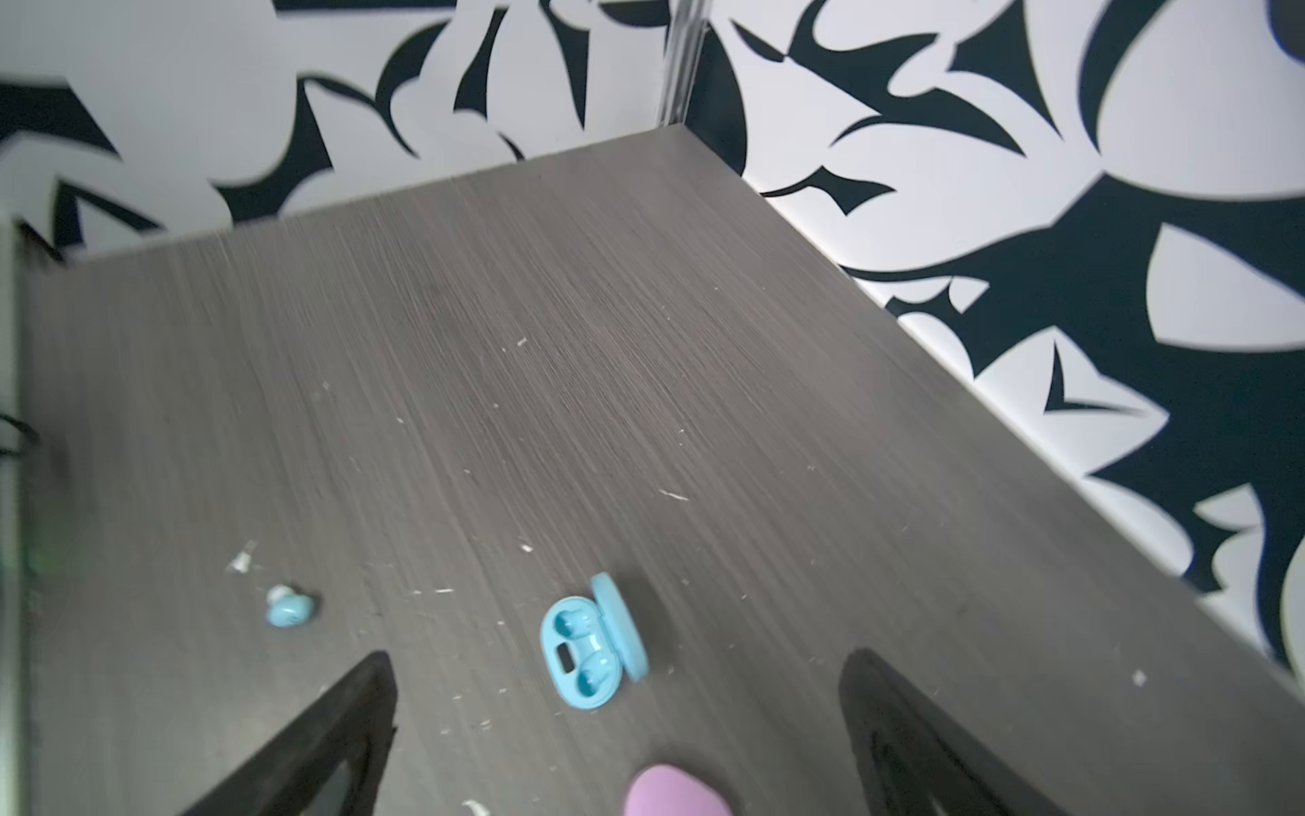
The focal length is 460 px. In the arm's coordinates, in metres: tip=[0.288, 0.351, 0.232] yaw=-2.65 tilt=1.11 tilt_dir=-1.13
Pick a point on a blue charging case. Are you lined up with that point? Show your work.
Blue charging case: pixel (591, 641)
Going straight down, the gripper lands at: (589, 739)
Offset right in the image ≈ -0.003 m
Offset up in the image ≈ 0.045 m
Image right, in the arm's axes = (cos(yaw), sin(yaw)) = (cos(-2.65), sin(-2.65)) = (-0.882, -0.472)
Image up, in the arm's axes = (-sin(yaw), cos(yaw)) = (0.472, -0.882)
Move = offset right × image right + offset up × image up = -0.003 × (-0.882, -0.472) + 0.045 × (0.472, -0.882) = (0.024, -0.038) m
Goal = tip + move = (0.288, 0.351) + (0.024, -0.038) = (0.312, 0.313) m
Length of the move = √(0.024² + (-0.038)²) = 0.045 m
Lined up (within 0.02 m)? 0.045 ≥ 0.02, so no
